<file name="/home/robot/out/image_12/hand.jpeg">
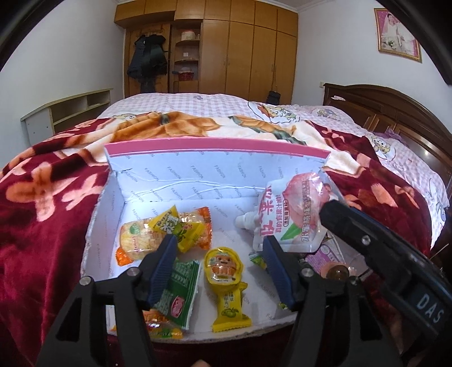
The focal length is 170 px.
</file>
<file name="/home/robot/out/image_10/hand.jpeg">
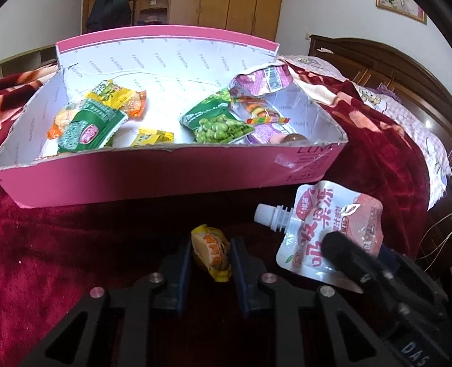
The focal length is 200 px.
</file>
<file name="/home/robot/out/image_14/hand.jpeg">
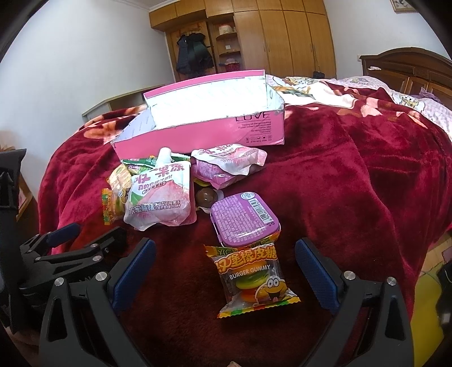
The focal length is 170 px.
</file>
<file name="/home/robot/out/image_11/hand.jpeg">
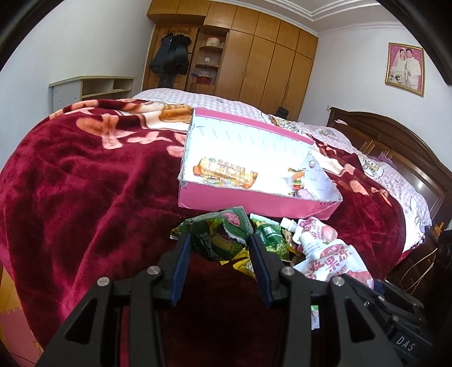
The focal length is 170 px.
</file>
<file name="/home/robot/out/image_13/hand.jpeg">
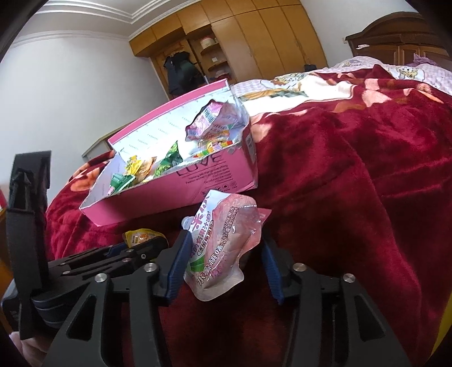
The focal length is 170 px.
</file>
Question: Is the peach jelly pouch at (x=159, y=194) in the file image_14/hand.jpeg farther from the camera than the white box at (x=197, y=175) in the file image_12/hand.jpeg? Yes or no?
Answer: No.

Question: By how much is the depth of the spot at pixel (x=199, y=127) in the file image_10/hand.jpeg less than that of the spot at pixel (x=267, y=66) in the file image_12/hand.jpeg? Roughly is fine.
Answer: 204 cm.

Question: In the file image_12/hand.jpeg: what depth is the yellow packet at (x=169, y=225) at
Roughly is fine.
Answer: 15 cm.

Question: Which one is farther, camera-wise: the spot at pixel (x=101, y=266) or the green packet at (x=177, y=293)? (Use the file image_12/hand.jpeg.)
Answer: The spot at pixel (x=101, y=266).

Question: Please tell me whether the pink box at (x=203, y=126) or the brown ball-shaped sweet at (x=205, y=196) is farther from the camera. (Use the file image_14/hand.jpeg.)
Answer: The pink box.

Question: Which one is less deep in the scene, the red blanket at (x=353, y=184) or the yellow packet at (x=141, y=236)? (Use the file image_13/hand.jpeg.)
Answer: The red blanket.

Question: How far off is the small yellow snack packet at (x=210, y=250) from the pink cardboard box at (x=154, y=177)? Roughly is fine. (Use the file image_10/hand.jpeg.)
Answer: 5 cm.

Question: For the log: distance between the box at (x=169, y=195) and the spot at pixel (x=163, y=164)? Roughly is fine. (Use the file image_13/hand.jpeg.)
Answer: 5 cm.

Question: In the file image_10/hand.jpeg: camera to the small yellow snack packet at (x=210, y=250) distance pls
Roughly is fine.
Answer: 10 cm.

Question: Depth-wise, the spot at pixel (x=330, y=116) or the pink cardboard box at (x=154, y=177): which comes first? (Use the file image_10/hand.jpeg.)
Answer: The pink cardboard box at (x=154, y=177).

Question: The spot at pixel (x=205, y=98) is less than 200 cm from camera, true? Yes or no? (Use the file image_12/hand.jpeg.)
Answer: Yes.

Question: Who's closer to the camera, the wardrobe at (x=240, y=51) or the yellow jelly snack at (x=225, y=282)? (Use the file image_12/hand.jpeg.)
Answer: The yellow jelly snack.

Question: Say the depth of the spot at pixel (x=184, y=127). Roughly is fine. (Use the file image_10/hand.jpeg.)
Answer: 17 cm.

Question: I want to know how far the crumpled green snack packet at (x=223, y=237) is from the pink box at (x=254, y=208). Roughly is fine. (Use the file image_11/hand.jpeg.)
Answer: 14 cm.

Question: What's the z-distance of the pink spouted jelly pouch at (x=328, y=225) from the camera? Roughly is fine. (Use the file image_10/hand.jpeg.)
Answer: 11 cm.

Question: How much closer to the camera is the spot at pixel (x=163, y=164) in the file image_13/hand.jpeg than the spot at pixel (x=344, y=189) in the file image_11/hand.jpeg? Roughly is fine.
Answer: 15 cm.

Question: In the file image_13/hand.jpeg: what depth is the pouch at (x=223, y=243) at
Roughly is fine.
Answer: 10 cm.

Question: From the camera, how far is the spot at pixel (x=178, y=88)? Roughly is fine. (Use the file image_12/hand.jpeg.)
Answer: 248 cm.

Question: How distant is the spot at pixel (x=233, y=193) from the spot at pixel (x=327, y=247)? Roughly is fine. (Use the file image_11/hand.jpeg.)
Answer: 13 cm.

